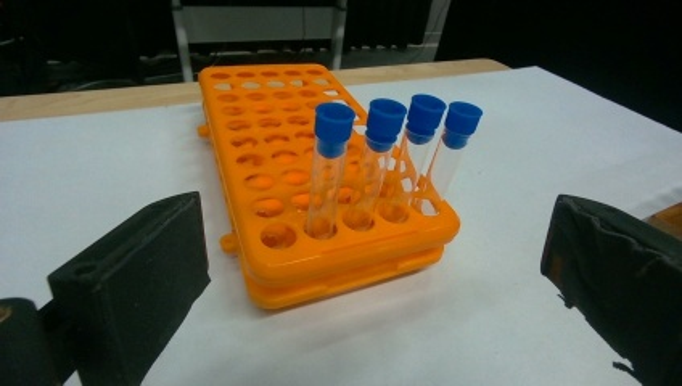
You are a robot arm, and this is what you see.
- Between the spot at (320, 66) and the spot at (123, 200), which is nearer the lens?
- the spot at (123, 200)
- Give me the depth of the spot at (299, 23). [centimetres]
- 169.3 cm
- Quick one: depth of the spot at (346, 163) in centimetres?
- 23.4 cm
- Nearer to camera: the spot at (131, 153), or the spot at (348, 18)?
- the spot at (131, 153)
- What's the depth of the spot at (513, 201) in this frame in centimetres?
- 30.5 cm
